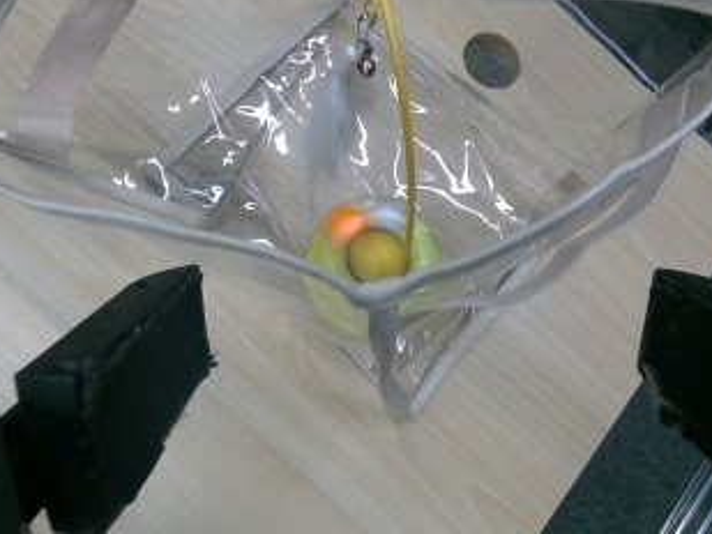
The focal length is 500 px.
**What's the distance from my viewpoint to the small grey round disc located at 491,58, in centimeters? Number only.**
40

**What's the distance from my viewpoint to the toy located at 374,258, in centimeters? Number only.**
30

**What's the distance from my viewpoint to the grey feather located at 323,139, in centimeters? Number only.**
37

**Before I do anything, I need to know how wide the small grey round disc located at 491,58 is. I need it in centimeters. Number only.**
5

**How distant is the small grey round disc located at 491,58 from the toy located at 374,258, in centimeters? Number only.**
21

